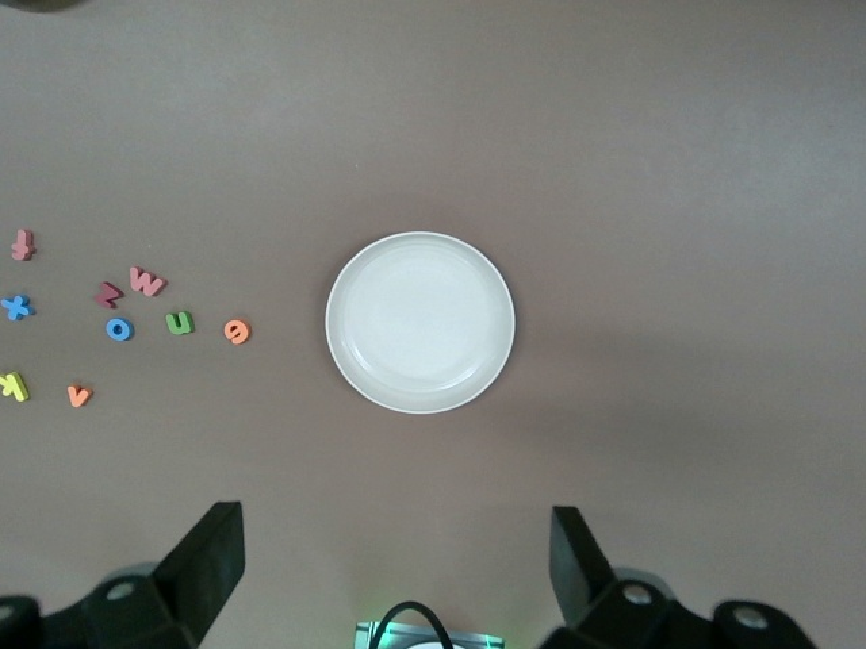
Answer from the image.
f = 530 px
Does the beige plate at pixel column 420, row 322 lie closer than 60 centimetres to the tips of the claw? Reply YES or NO. -> YES
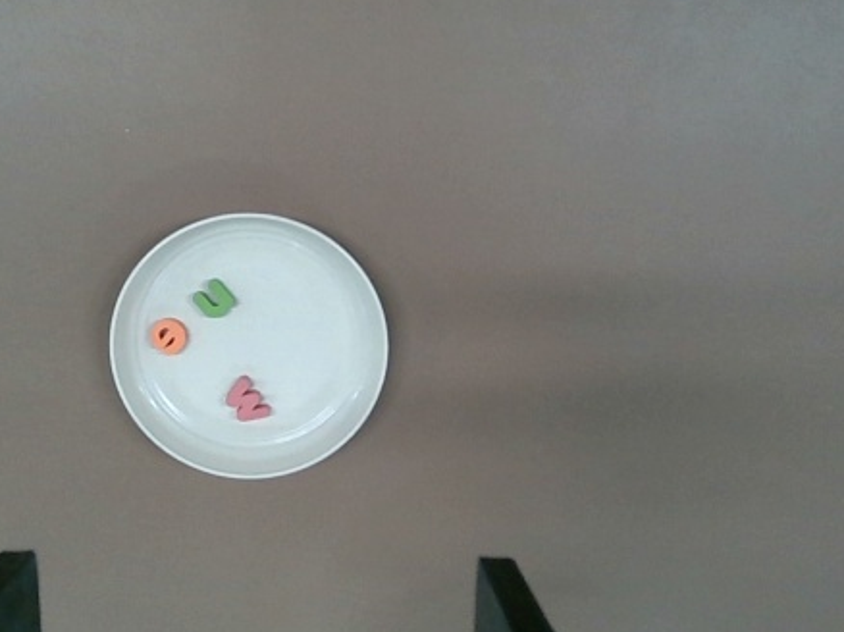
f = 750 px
Does the beige plate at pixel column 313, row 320 lie closer than 30 centimetres to the tips of the claw? Reply YES or NO. -> NO
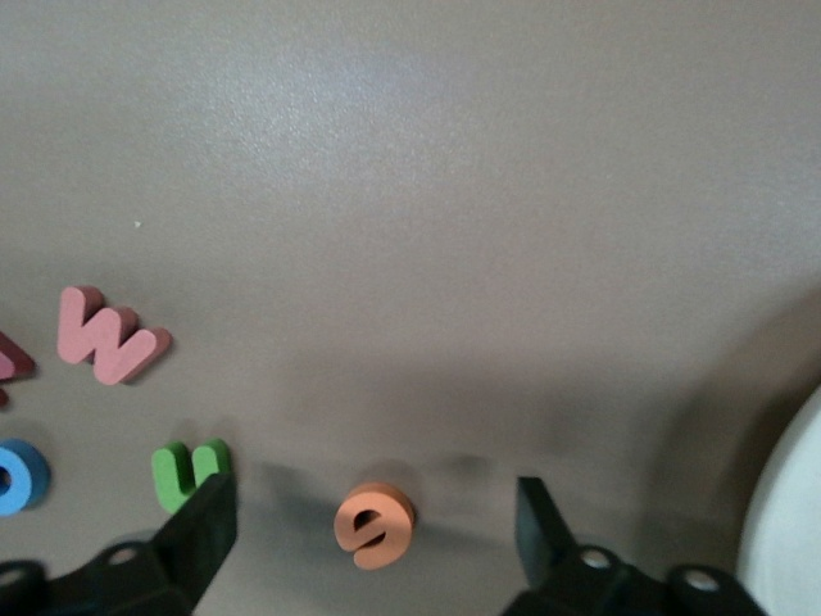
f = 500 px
Does the beige plate at pixel column 789, row 526 lie closer than 20 centimetres to the tips of the claw? Reply YES or NO. -> YES
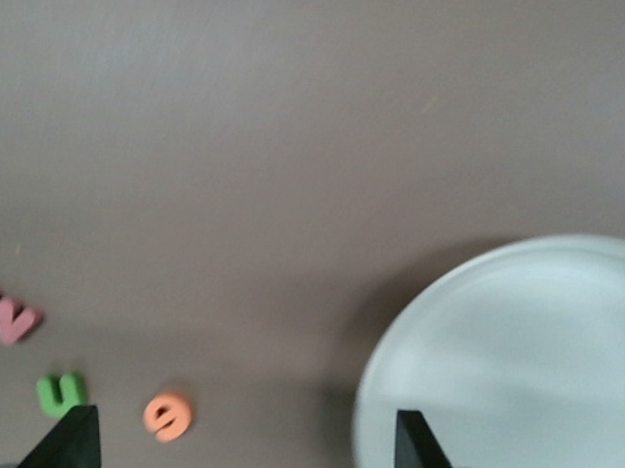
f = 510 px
Does the beige plate at pixel column 543, row 366 lie closer than 37 centimetres to the tips of the claw? Reply YES or NO. -> YES
